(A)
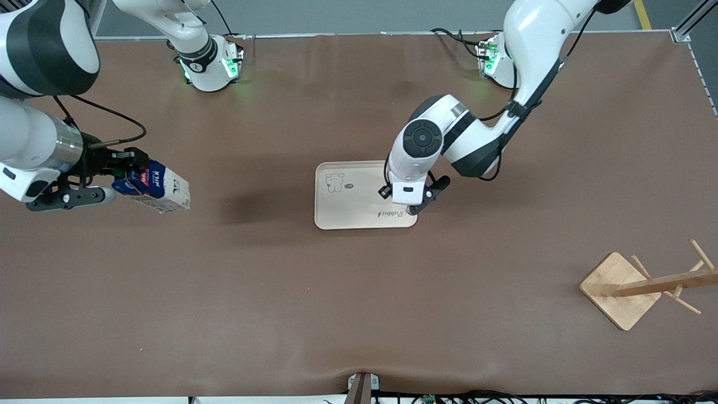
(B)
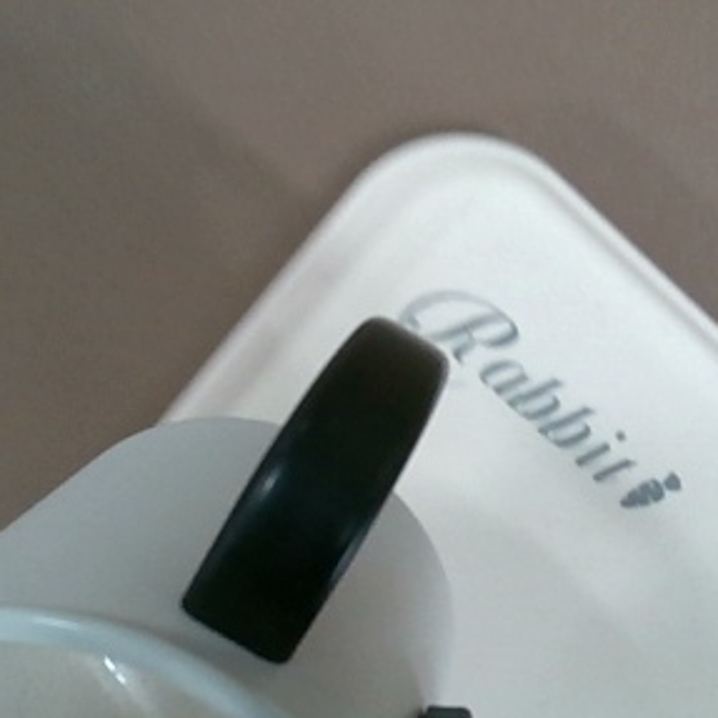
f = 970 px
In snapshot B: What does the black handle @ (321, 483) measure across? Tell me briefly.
About 15 millimetres across.

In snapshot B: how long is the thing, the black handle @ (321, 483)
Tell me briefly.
I'd say 44 millimetres.

